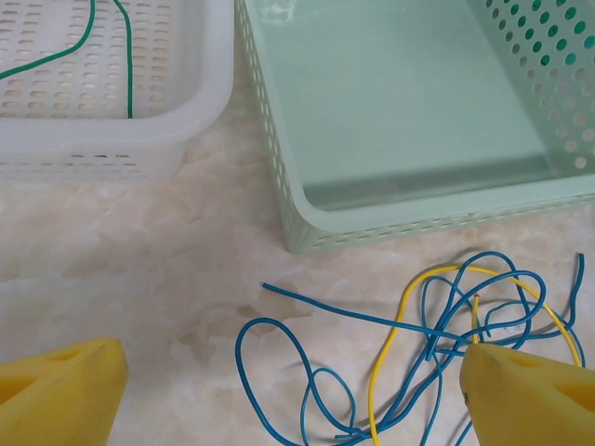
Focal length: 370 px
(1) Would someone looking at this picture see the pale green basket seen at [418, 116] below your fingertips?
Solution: No.
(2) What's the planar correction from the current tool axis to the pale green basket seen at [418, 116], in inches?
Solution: Move the gripper 4.0 in to the right and 0.8 in up.
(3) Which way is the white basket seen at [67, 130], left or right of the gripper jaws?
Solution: The white basket seen at [67, 130]? left.
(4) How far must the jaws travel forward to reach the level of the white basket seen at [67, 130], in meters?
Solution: Looks like 0.066 m.
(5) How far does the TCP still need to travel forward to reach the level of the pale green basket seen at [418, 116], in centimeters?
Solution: Around 24.0 cm forward.
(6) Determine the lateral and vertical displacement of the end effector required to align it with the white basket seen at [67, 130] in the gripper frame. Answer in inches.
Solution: In the end effector's frame, pointing the fingers straight at the white basket seen at [67, 130] calls for a shift of 3.3 in to the left and 1.8 in up.
